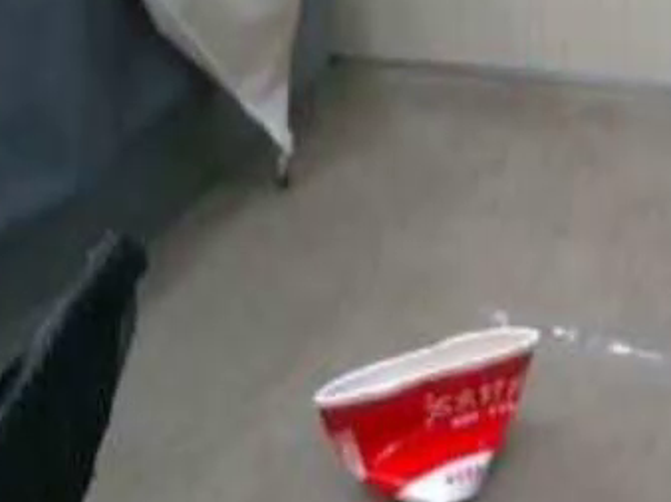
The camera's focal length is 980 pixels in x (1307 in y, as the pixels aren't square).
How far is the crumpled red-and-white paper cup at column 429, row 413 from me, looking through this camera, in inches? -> about 27.0 in
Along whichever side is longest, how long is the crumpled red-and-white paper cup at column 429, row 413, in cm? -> about 13.3 cm
